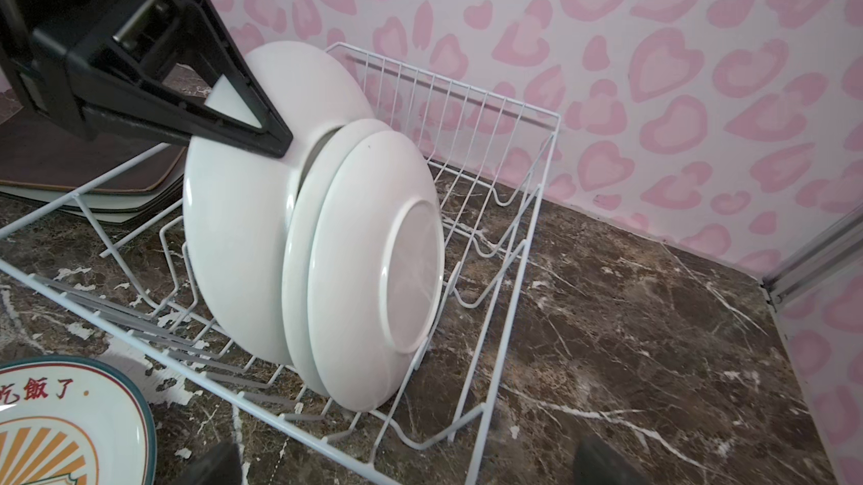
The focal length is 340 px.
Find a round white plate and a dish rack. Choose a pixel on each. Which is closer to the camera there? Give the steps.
Round white plate: at (376, 260), depth ≈ 21.1 cm
Dish rack: at (485, 137), depth ≈ 53.9 cm
Depths: 21.1 < 53.9
Answer: round white plate
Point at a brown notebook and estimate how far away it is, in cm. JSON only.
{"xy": [25, 154], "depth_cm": 37.4}
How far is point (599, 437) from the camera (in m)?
0.312
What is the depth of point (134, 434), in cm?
24.3
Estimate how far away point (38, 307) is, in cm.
31.3
